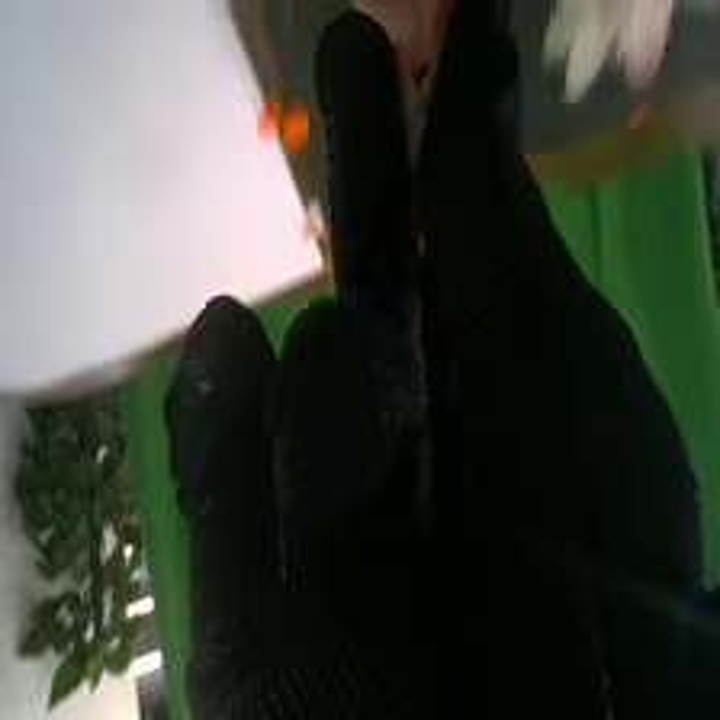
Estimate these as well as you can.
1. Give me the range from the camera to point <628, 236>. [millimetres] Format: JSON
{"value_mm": 1136}
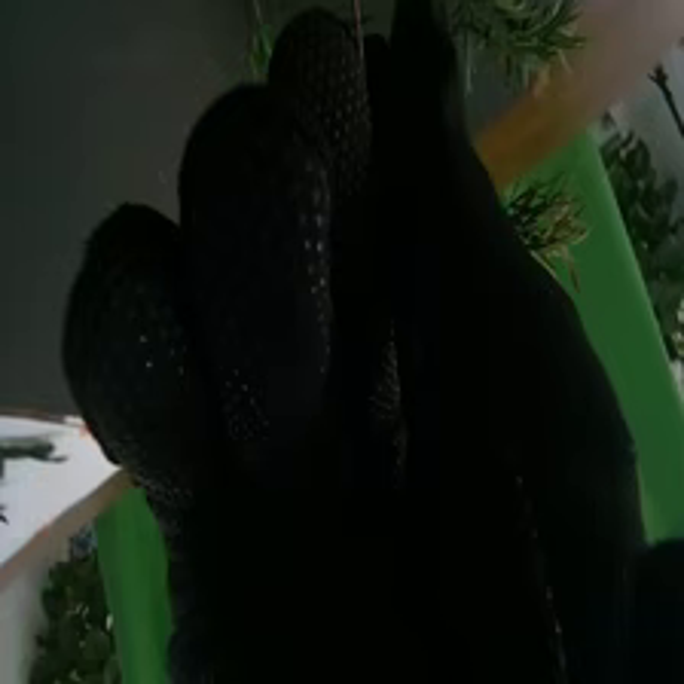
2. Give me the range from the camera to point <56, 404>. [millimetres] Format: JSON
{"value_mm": 245}
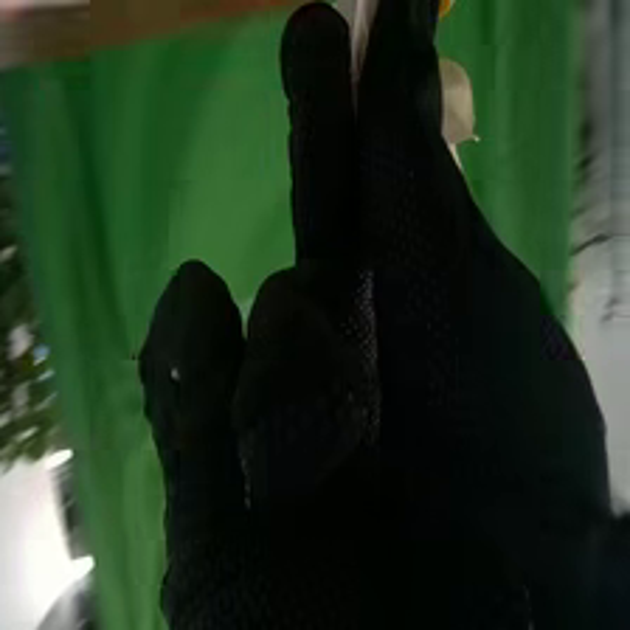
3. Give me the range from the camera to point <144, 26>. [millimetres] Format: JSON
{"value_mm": 296}
